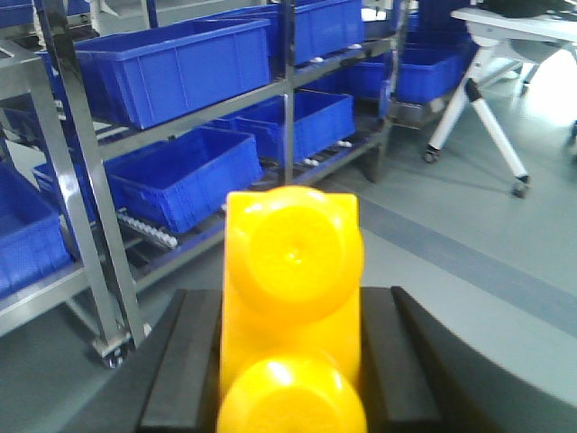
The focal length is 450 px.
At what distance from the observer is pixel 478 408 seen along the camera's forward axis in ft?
0.228

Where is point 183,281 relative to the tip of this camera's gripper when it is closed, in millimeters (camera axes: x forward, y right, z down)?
(1447, -369, 247)

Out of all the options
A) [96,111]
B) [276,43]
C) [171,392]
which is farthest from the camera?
[276,43]

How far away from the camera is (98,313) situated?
1166 millimetres

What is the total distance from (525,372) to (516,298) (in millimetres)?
307

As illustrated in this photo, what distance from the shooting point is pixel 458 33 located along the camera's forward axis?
237.5cm

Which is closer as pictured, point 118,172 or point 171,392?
point 171,392

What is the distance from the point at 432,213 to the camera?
1.948 m

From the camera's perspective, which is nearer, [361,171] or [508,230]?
[508,230]

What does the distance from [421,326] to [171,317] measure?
0.053 meters

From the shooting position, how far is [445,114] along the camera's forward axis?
7.098ft

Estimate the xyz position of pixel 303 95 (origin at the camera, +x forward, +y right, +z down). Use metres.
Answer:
(1.922, 0.064, -0.466)

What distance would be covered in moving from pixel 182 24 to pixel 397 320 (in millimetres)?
1456

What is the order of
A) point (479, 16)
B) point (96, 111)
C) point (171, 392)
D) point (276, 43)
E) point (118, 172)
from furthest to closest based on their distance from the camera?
1. point (479, 16)
2. point (118, 172)
3. point (276, 43)
4. point (96, 111)
5. point (171, 392)

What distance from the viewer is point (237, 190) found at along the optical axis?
1521 millimetres

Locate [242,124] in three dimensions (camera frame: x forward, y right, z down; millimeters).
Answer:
(1713, -175, -304)

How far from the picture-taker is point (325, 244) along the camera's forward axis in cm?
8.2

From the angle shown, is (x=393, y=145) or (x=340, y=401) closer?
(x=340, y=401)

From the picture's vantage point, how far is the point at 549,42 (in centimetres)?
179.4

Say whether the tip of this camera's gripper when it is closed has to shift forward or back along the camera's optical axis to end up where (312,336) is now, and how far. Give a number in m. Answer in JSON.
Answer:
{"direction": "back", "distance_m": 0.032}

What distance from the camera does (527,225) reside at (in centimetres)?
188.8

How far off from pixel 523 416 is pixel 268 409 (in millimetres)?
40

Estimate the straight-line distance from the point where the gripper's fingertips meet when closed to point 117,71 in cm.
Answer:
96.5

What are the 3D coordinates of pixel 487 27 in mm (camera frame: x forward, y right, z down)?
(1860, 823, -729)

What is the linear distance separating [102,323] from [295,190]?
49.04 inches

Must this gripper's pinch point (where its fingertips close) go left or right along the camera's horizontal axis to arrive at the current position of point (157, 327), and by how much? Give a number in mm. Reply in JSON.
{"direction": "left", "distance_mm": 27}
